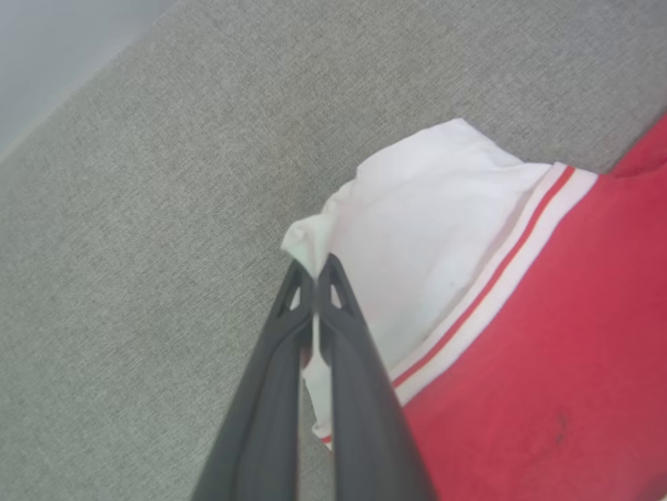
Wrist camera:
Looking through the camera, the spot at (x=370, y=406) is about 2.5 inches away.
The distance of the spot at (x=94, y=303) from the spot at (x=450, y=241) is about 7.2 inches.
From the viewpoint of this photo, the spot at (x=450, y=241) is 6.3 inches away.
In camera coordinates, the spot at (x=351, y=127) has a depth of 6.7 inches.
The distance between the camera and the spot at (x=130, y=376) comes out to 6.7 inches.
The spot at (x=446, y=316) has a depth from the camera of 6.3 inches.
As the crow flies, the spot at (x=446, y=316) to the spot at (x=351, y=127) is 4.0 inches.
